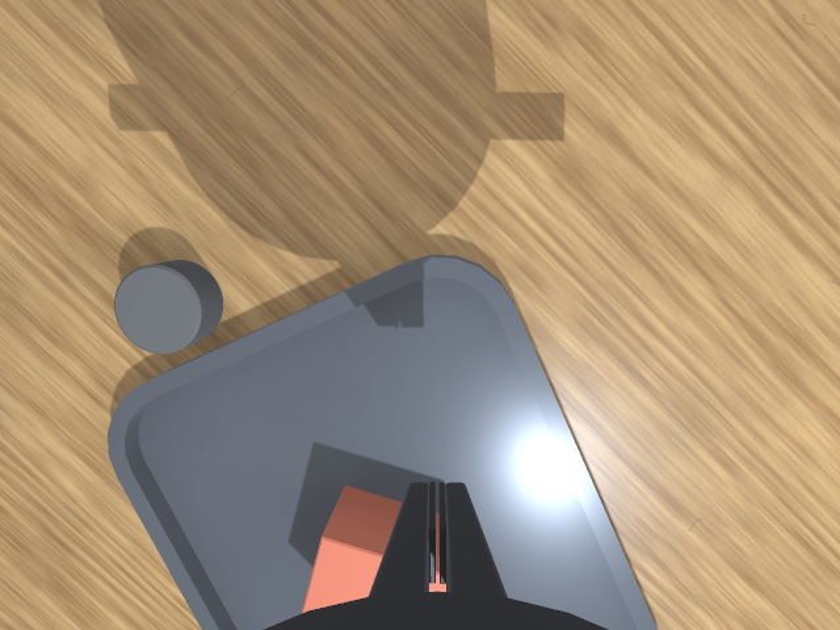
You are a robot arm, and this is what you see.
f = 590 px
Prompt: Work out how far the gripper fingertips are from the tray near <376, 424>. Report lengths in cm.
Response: 8.2 cm

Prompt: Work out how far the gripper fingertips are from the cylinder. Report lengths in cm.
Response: 12.8 cm

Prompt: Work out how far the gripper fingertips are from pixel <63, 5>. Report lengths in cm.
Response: 23.2 cm

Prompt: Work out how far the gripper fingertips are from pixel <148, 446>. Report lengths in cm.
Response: 15.1 cm

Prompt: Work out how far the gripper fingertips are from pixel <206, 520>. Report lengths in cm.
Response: 14.0 cm

